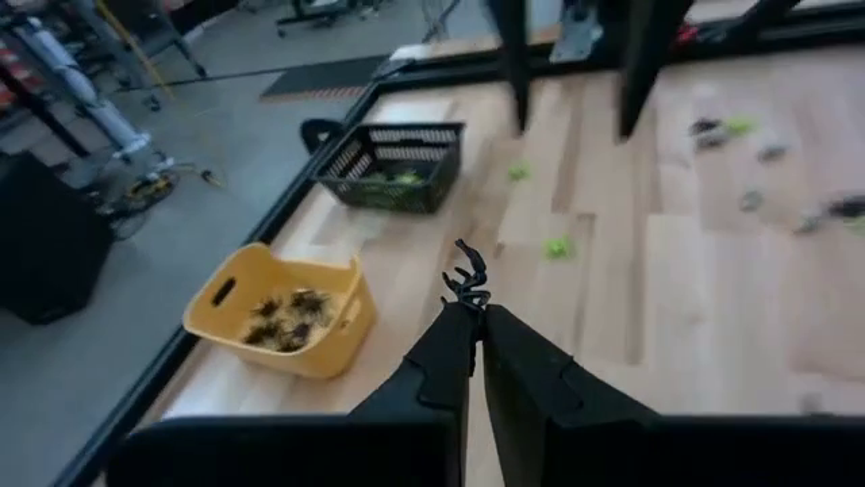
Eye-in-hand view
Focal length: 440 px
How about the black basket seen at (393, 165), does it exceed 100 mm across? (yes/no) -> Yes.
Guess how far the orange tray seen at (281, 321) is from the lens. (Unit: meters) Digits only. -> 0.420
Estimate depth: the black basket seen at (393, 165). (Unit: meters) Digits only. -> 0.560
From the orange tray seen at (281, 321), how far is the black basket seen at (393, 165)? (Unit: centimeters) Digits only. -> 24.3
